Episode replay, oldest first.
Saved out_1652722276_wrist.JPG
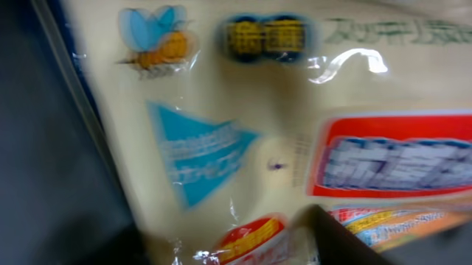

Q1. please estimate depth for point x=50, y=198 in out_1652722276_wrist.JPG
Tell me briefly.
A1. The scene depth at point x=50, y=198 in out_1652722276_wrist.JPG is 0.091 m.

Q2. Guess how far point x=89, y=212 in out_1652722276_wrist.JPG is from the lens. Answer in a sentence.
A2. Measured from the camera, point x=89, y=212 in out_1652722276_wrist.JPG is 0.095 m away.

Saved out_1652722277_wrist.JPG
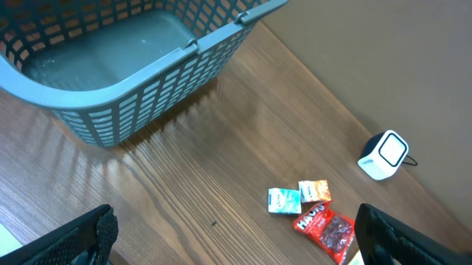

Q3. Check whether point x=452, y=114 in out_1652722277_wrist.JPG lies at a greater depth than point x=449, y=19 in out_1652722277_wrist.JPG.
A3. yes

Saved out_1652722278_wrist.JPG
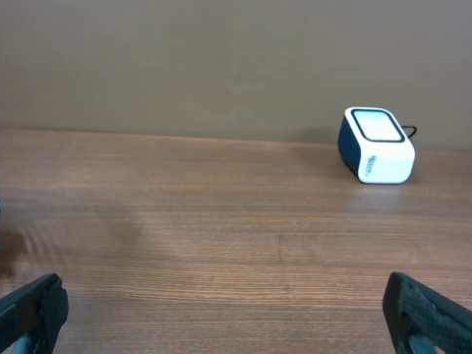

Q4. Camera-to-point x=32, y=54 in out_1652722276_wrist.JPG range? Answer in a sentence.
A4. The z-distance from the camera to point x=32, y=54 in out_1652722276_wrist.JPG is 0.080 m.

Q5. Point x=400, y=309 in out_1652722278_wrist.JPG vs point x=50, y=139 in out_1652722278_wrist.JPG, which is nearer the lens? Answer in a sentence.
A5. In the depth comparison of point x=400, y=309 in out_1652722278_wrist.JPG and point x=50, y=139 in out_1652722278_wrist.JPG, the closer one is point x=400, y=309 in out_1652722278_wrist.JPG.

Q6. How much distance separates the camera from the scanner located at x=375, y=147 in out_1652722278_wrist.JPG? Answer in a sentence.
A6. The estimated depth of the scanner located at x=375, y=147 in out_1652722278_wrist.JPG from the camera is 0.485 m.

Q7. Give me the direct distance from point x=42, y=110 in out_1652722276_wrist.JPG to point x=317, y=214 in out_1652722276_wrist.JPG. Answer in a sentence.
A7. The 3D distance between point x=42, y=110 in out_1652722276_wrist.JPG and point x=317, y=214 in out_1652722276_wrist.JPG comes to 0.103 m.

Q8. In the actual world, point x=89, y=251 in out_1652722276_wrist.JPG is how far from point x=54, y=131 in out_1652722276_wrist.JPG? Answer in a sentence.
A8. Point x=54, y=131 in out_1652722276_wrist.JPG lies at a distance from point x=89, y=251 in out_1652722276_wrist.JPG of about 0.052 m.

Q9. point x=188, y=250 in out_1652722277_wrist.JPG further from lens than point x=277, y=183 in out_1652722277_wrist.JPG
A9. no

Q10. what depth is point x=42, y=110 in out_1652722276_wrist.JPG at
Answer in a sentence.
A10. The picture puts point x=42, y=110 in out_1652722276_wrist.JPG at a depth of 0.083 m.

